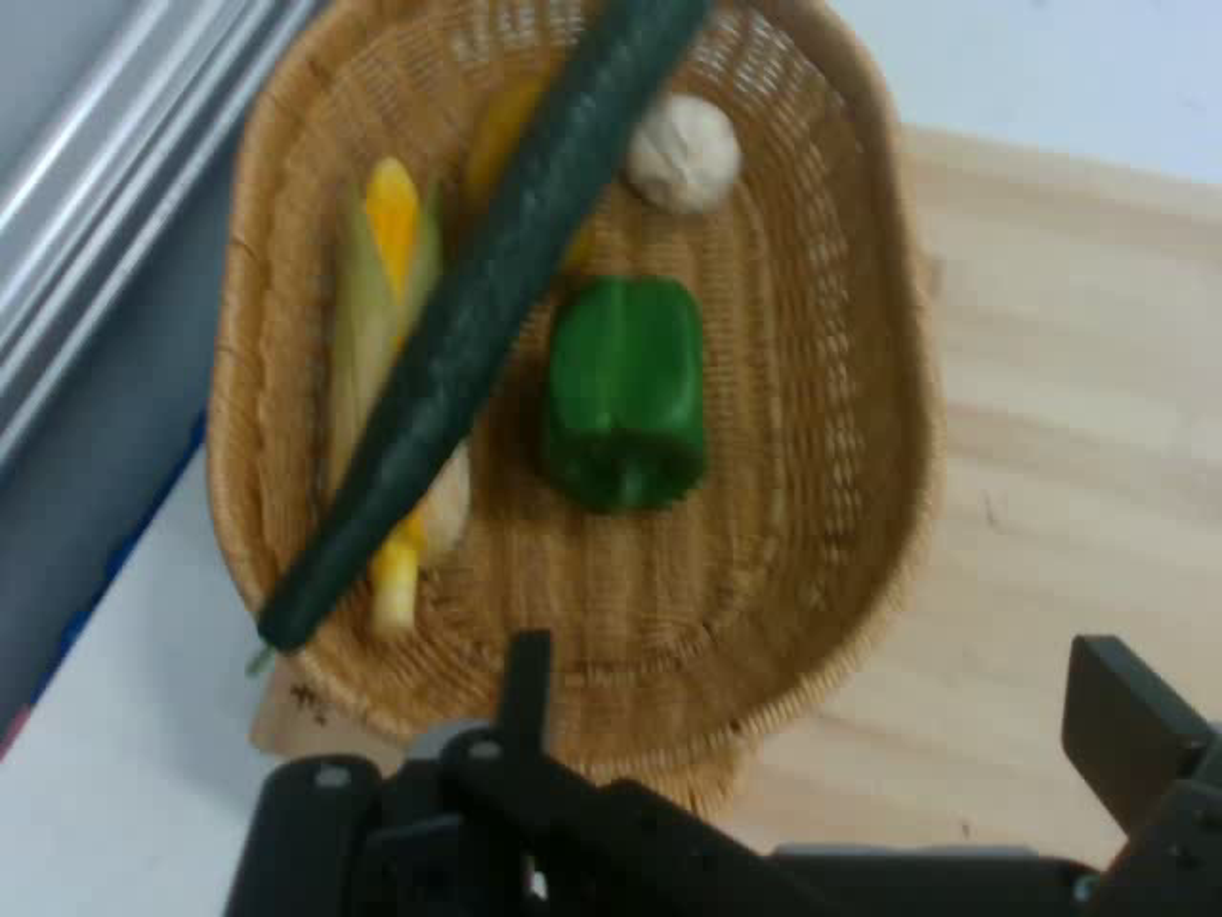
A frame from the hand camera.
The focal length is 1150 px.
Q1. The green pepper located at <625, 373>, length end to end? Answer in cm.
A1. About 9.2 cm

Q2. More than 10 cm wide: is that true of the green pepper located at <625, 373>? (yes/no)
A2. No

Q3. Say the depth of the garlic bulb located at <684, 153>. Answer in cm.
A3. About 49.7 cm

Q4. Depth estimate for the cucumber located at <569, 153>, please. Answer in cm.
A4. About 43.2 cm

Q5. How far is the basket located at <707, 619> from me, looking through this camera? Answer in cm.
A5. About 45.2 cm

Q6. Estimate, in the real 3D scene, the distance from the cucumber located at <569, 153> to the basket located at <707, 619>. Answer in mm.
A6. About 186 mm

